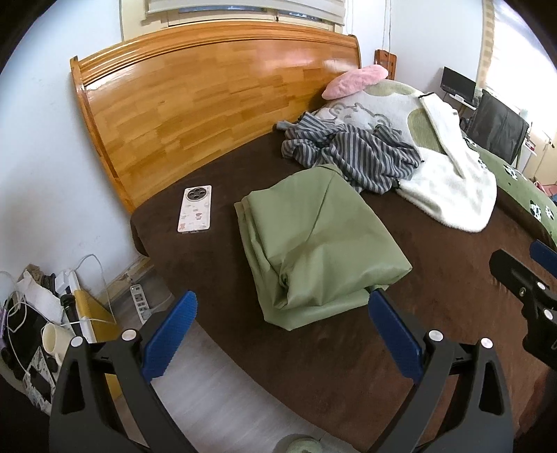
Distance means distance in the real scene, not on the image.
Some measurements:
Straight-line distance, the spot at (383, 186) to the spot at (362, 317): fifteen inches.
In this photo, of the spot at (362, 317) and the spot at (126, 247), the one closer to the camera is the spot at (362, 317).
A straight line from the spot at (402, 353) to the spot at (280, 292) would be ten inches long.
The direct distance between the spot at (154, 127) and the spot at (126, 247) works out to twenty inches.
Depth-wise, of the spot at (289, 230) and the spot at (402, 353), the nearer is the spot at (402, 353).
